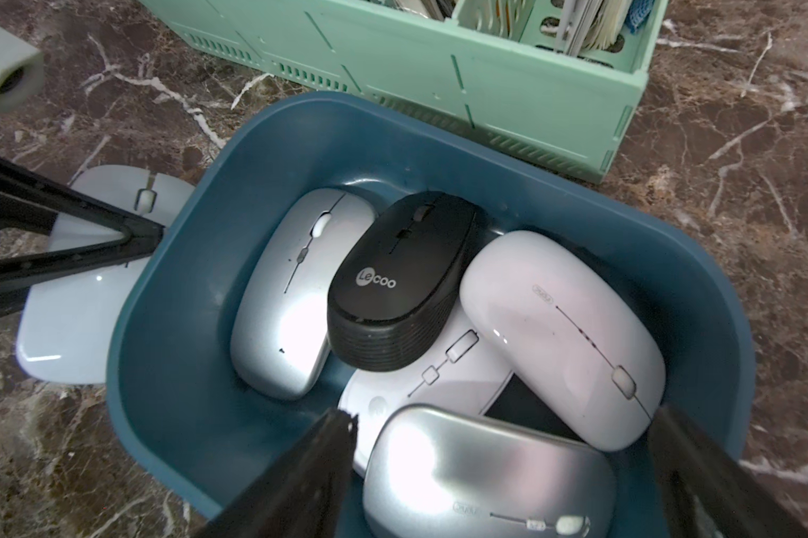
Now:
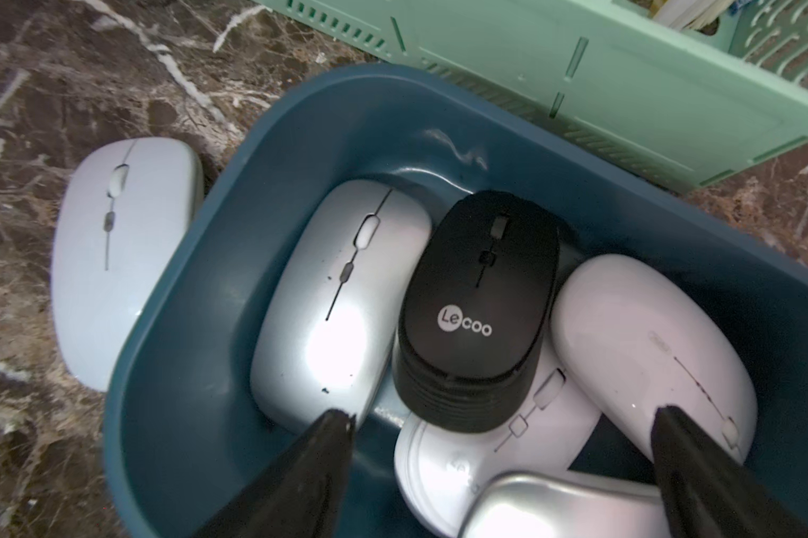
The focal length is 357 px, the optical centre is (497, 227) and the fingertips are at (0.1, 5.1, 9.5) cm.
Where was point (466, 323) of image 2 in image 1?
[376, 279]
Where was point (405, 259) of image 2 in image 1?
[349, 244]
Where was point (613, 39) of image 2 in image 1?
[469, 52]
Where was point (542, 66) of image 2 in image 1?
[444, 84]
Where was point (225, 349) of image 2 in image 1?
[212, 323]
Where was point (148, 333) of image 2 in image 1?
[138, 299]
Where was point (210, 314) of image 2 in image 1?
[195, 291]
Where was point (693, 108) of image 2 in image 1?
[550, 98]
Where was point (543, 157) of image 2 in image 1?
[459, 157]
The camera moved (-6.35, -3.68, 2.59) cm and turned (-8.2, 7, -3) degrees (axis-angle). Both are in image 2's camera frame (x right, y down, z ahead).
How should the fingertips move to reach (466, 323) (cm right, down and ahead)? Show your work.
In image 1: (376, 279)
Lens distortion: small
With the camera's turn undone = (376, 279) rotated by (8.2, -7, 3) degrees = (325, 221)
Parallax in x = 325 − 466 = -141 px
Pixels from centre = 325 − 497 = -172 px
Depth = (focal length × move right − pixels from centre × move ahead) / parallax = (357 × (-6.35) − (-172) × 2.59) / (-141) = (-2266.95 − (-445.48)) / (-141) = -1821.47 / (-141) = 12.9 cm
Right of the camera ≈ -1.1 cm
Down from the camera ≈ 3.3 cm
Offset = (right, down, depth) − fingertips = (-1.1, 3.3, 12.9) − (0.1, 5.1, 9.5) = (-1.2, -1.8, 3.4) cm
Between the fingers? no
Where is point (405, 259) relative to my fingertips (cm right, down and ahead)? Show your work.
In image 1: (349, 244)
Lens distortion: small
With the camera's turn undone = (349, 244) rotated by (8.2, -7, 3) degrees = (295, 183)
Parallax in x = 295 − 405 = -110 px
Pixels from centre = 295 − 497 = -202 px
Depth = (focal length × move right − pixels from centre × move ahead) / parallax = (357 × (-6.35) − (-202) × 2.59) / (-110) = (-2266.95 − (-523.18)) / (-110) = -1743.77 / (-110) = 15.9 cm
Right of the camera = (x − centre x) × depth / focal length = (405 − 497) × 15.9 / 357 = -4.1 cm
Down from the camera = (y − centre y) × depth / focal length = (259 − 227) × 15.9 / 357 = 1.4 cm
Offset = (right, down, depth) − fingertips = (-4.1, 1.4, 15.9) − (0.1, 5.1, 9.5) = (-4.2, -3.7, 6.4) cm
Between the fingers? no
